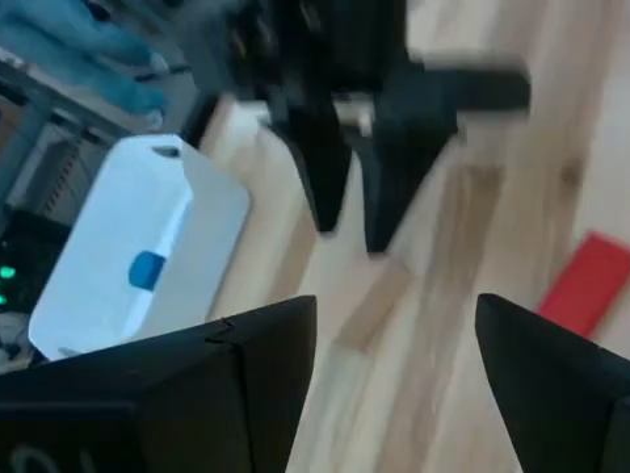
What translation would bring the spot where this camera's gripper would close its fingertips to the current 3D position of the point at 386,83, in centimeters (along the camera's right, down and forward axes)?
(1.5, -9.5, 9.9)

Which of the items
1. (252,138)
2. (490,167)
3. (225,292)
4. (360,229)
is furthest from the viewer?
(252,138)

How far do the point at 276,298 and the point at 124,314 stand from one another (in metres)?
0.20

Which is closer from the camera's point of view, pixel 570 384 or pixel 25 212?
pixel 570 384

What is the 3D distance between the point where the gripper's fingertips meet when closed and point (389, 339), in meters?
0.17

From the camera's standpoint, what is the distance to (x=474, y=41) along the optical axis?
12.35 inches

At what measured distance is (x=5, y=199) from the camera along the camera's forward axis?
106.52 inches

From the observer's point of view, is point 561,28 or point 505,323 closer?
point 505,323

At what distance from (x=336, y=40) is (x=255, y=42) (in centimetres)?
3.7

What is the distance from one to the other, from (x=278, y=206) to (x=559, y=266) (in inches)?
9.31

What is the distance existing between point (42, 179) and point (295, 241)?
126.85 inches

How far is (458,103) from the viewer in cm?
16.6

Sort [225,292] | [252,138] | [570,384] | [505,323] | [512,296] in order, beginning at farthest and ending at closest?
1. [252,138]
2. [225,292]
3. [512,296]
4. [505,323]
5. [570,384]

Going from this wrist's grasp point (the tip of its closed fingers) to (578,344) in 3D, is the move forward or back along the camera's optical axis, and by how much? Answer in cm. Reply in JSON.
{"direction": "back", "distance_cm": 3.7}

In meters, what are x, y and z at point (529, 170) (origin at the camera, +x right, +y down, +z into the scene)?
(0.131, -0.041, 0.248)

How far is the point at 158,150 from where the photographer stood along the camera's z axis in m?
0.40

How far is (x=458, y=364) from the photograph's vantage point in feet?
0.76

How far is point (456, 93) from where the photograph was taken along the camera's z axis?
0.548 feet

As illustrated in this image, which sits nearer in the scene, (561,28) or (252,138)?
(561,28)

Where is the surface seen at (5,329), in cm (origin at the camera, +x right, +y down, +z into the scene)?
(-202.6, 61.2, 298.2)

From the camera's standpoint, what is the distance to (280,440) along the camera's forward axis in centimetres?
7.6

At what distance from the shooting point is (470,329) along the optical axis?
23.5 cm

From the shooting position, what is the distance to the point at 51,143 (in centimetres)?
300.6

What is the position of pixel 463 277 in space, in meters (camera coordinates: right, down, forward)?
(0.090, 0.025, 0.249)

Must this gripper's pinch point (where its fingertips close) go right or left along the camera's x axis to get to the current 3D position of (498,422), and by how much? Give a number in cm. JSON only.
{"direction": "right", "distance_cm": 7.3}

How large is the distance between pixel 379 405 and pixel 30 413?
9.46 inches

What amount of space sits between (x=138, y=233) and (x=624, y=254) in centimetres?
42.0
